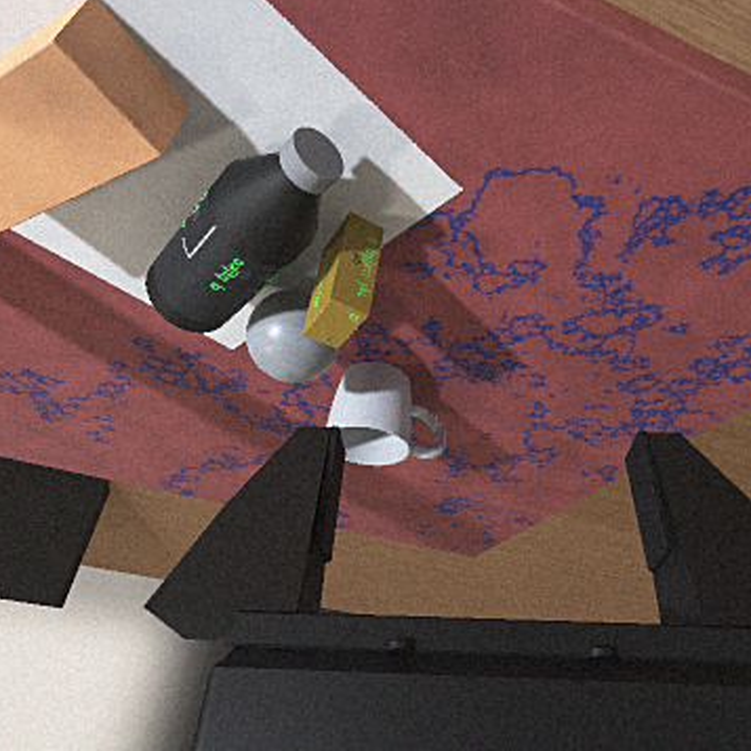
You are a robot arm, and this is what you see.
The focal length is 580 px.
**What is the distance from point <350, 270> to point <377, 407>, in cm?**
15.3cm

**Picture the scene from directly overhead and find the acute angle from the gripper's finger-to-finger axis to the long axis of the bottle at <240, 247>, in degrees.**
46 deg

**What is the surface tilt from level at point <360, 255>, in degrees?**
90 deg

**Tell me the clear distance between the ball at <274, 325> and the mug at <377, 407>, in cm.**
4.6cm

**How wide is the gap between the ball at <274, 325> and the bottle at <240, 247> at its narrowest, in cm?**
0.9cm

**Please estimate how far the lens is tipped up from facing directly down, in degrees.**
57 deg

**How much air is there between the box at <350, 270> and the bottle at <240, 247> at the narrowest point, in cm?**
1.6cm

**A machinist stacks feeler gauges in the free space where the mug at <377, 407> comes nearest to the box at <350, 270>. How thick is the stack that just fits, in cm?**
10.9cm

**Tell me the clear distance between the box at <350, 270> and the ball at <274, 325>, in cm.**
2.4cm

